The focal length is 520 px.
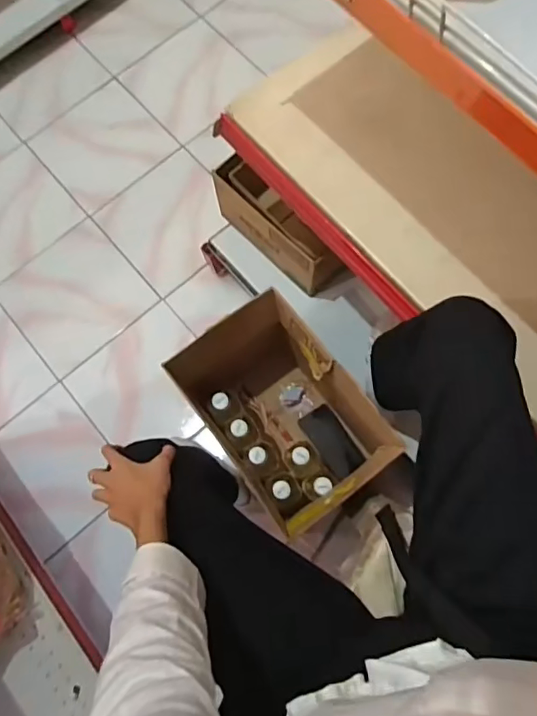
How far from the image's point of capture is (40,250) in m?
1.266

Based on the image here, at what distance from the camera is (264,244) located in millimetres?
1031

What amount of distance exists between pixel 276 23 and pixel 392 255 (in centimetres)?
95.9

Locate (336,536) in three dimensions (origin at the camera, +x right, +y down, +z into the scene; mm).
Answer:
(122, 319, 935)

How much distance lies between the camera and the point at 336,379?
2.893 feet

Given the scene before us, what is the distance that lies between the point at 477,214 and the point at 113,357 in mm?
798

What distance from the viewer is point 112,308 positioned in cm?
120.4

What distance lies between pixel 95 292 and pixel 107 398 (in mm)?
250

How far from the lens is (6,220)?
127.4cm

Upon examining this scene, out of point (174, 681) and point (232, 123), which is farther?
point (232, 123)

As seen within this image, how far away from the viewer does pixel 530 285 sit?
755 mm

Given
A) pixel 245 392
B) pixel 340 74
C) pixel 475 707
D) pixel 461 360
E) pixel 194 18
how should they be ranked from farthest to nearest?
pixel 194 18 → pixel 245 392 → pixel 340 74 → pixel 461 360 → pixel 475 707

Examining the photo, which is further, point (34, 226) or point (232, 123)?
point (34, 226)

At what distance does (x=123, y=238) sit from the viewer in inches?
49.40

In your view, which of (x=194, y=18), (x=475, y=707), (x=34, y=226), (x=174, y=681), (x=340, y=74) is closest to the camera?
(x=475, y=707)

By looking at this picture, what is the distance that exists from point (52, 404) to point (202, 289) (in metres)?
0.421

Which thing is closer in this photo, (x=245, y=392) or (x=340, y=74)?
(x=340, y=74)

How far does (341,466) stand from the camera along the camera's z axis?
1342mm

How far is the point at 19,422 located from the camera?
113.8 cm

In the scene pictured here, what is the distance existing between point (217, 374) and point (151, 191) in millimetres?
605

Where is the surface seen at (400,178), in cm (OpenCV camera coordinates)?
(20.9, -28.5, 83.1)

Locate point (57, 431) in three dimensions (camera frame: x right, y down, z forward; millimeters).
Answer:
(-462, 161, 1142)

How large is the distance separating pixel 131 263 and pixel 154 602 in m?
0.919
